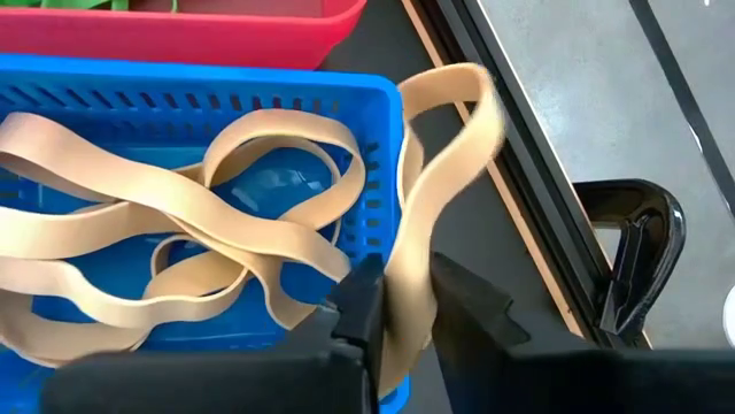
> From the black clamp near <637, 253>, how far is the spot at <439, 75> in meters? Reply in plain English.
A string stretched from the black clamp near <637, 253> to the spot at <439, 75> would measure 0.142 m.
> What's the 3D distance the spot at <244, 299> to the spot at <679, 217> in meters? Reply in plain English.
Measured point to point, the spot at <244, 299> and the spot at <679, 217> are 0.207 m apart.
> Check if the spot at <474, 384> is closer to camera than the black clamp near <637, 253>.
yes
